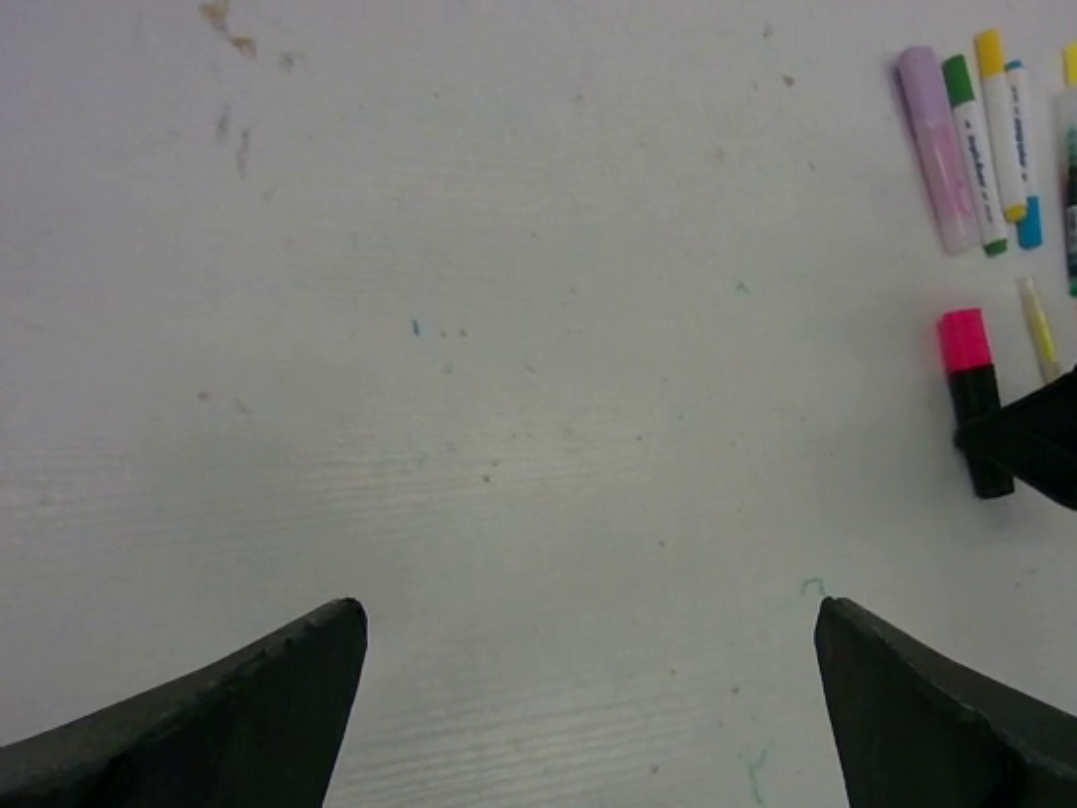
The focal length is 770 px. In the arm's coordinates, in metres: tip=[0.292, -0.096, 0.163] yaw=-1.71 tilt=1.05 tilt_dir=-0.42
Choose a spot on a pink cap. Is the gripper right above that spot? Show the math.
Pink cap: at (963, 335)
Going straight down, the gripper lands at: (430, 597)
Offset right in the picture ≈ 0.279 m
Offset up in the picture ≈ 0.143 m
Picture right, in the arm's axes = (cos(yaw), sin(yaw)) = (cos(-1.71), sin(-1.71)) = (-0.139, -0.990)
Picture up, in the arm's axes = (-sin(yaw), cos(yaw)) = (0.990, -0.139)
Move = offset right · picture right + offset up · picture up = 0.279 · (-0.139, -0.990) + 0.143 · (0.990, -0.139) = (0.103, -0.296) m
Target = tip + move = (0.292, -0.096) + (0.103, -0.296) = (0.395, -0.392) m
Length of the move = √(0.103² + (-0.296)²) = 0.313 m
Lined up (within 0.02 m)? 0.313 ≥ 0.02, so no
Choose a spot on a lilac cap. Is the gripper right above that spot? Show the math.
Lilac cap: at (918, 63)
Going straight down, the gripper lands at: (430, 597)
Offset right in the picture ≈ 0.252 m
Offset up in the picture ≈ 0.297 m
Picture right, in the arm's axes = (cos(yaw), sin(yaw)) = (cos(-1.71), sin(-1.71)) = (-0.139, -0.990)
Picture up, in the arm's axes = (-sin(yaw), cos(yaw)) = (0.990, -0.139)
Move = offset right · picture right + offset up · picture up = 0.252 · (-0.139, -0.990) + 0.297 · (0.990, -0.139) = (0.259, -0.291) m
Target = tip + move = (0.292, -0.096) + (0.259, -0.291) = (0.551, -0.387) m
Length of the move = √(0.259² + (-0.291)²) = 0.390 m
Lined up (within 0.02 m)? 0.390 ≥ 0.02, so no
